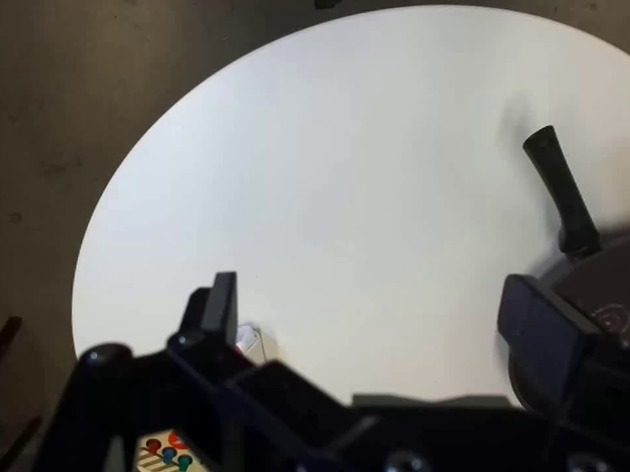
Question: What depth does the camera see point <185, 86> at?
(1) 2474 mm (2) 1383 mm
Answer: (2)

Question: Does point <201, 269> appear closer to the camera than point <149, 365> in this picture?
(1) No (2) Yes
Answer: (1)

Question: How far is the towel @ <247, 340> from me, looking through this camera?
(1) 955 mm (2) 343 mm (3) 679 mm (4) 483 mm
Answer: (3)

